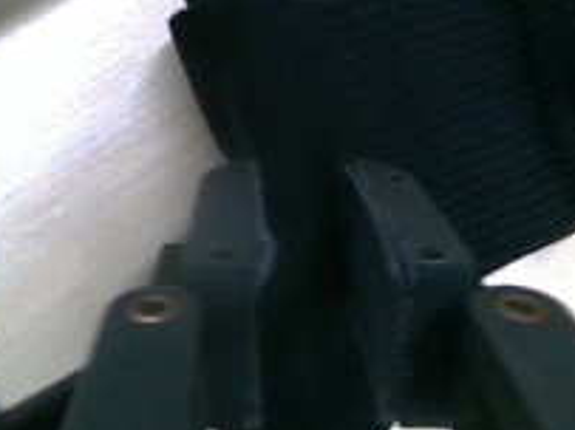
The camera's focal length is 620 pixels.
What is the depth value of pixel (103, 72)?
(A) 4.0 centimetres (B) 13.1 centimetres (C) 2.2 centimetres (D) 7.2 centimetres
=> (B) 13.1 centimetres
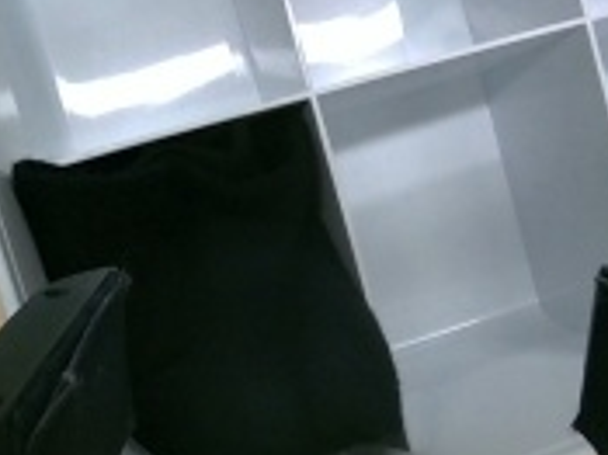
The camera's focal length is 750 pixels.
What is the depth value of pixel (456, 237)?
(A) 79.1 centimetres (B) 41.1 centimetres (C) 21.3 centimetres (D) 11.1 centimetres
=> (C) 21.3 centimetres
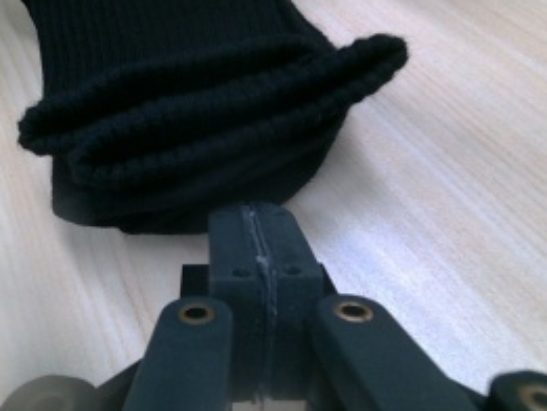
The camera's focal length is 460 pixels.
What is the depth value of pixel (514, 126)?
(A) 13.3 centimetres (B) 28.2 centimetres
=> (A) 13.3 centimetres
